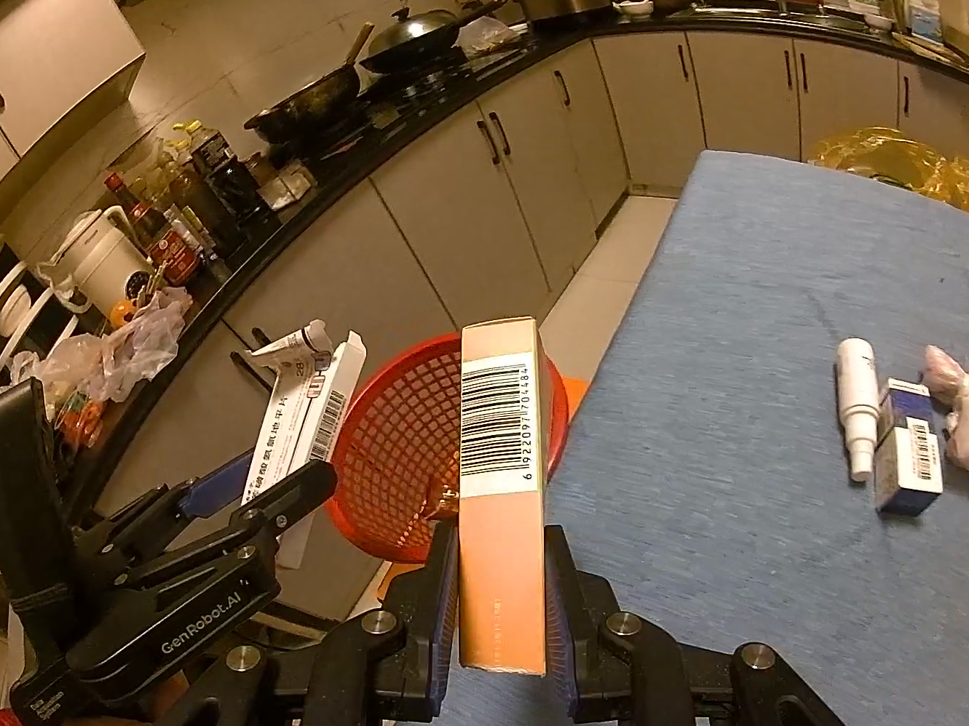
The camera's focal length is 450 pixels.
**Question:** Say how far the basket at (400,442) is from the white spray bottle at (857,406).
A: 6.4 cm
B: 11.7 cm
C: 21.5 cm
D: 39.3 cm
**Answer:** D

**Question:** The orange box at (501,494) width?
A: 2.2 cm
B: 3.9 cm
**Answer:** A

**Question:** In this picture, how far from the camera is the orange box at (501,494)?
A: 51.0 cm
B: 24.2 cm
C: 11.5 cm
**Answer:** C

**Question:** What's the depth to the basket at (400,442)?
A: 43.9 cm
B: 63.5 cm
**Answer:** A

